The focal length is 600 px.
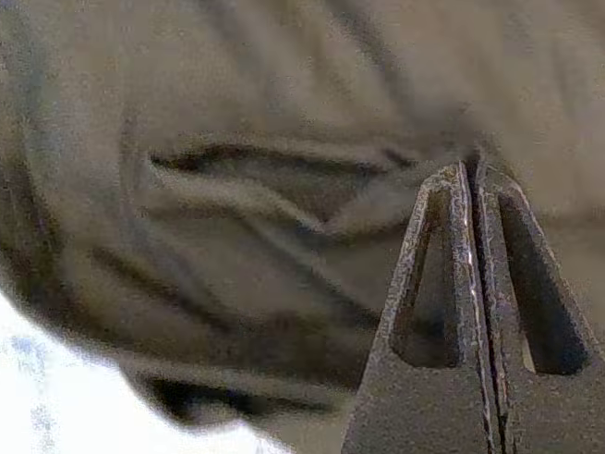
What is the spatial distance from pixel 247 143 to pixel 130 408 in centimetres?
9.7

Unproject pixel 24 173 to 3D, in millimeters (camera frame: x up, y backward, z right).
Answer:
(16, -199, -82)

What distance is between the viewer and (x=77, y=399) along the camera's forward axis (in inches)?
8.38

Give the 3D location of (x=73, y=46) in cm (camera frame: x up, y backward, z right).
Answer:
(5.3, -18.9, -6.6)

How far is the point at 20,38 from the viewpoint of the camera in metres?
0.19

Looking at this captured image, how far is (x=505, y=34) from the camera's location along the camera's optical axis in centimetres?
17.9

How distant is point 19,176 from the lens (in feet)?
0.65

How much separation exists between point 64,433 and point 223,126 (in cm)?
11.4

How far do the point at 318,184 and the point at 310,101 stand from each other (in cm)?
2.6

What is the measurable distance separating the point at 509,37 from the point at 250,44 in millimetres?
80

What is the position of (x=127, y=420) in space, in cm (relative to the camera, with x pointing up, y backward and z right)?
(-6.3, -21.3, -5.6)

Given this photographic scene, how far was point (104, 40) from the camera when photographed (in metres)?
0.19

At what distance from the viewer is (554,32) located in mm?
178

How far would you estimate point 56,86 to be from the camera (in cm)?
19.1

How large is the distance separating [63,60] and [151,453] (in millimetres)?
129

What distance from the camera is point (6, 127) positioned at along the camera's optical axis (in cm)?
19.7

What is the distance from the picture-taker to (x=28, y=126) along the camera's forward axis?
0.643ft

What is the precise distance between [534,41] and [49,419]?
19.9cm
